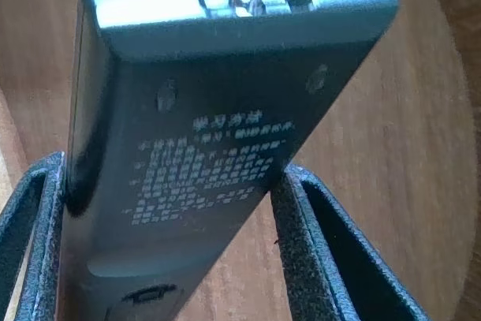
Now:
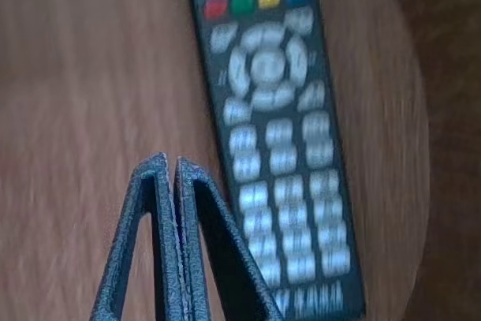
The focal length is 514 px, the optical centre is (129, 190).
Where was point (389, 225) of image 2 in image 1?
[435, 223]
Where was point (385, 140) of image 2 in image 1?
[429, 137]
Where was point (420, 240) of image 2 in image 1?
[468, 239]
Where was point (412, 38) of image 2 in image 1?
[455, 34]
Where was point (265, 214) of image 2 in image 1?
hidden
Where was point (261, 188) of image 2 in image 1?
hidden
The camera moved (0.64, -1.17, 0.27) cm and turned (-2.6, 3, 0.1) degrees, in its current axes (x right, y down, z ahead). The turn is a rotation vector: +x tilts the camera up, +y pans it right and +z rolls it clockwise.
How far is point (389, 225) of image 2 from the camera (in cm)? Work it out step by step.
In image 1: (435, 223)
Lens distortion: small
With the camera's turn undone = (435, 223) rotated by (2.6, -3, -0.1) degrees = (399, 199)
Shift in y = 199 - 225 = -26 px
Pixels from centre = 199 - 190 = 9 px
Depth = (focal length · move down - pixels from centre · move ahead) / shift = (514 · (-1.17) - 9 · 0.27) / (-26) = (-601.38 - 2.43) / (-26) = -603.81 / (-26) = 23.2 cm
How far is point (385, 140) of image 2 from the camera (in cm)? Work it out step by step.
In image 1: (429, 137)
Lens distortion: small
With the camera's turn undone = (429, 137) rotated by (2.6, -3, -0.1) degrees = (395, 115)
Shift in y = 115 - 140 = -25 px
Pixels from centre = 115 - 190 = -75 px
Depth = (focal length · move down - pixels from centre · move ahead) / shift = (514 · (-1.17) - (-75) · 0.27) / (-25) = (-601.38 - (-20.25)) / (-25) = -581.13 / (-25) = 23.2 cm
